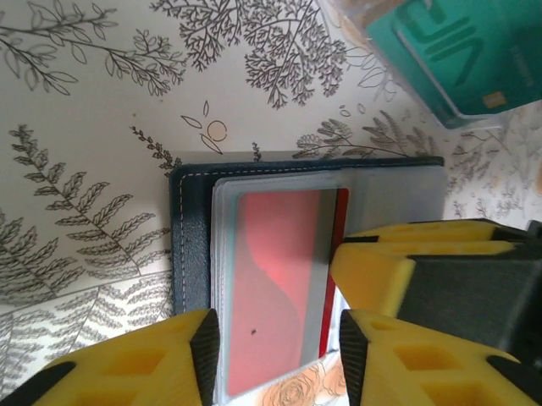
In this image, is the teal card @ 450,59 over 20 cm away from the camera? No.
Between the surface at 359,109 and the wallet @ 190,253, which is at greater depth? surface at 359,109
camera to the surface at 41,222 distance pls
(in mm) 94
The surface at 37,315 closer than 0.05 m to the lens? No.
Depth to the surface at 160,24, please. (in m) 0.099
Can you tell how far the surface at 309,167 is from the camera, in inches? 5.4
